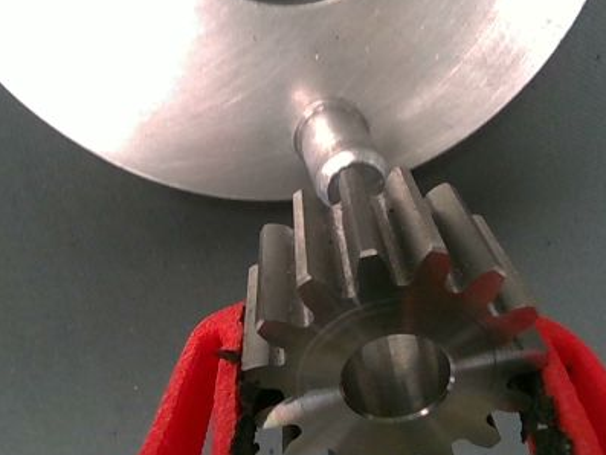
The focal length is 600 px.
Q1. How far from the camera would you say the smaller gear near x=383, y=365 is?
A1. I'd estimate 8.6 cm.

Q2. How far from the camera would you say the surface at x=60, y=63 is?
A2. I'd estimate 11.8 cm.

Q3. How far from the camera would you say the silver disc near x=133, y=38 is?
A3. I'd estimate 11.7 cm.

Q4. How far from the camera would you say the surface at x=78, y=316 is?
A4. I'd estimate 15.6 cm.

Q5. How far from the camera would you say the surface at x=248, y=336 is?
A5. I'd estimate 8.2 cm.

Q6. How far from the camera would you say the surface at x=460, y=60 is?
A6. I'd estimate 12.8 cm.

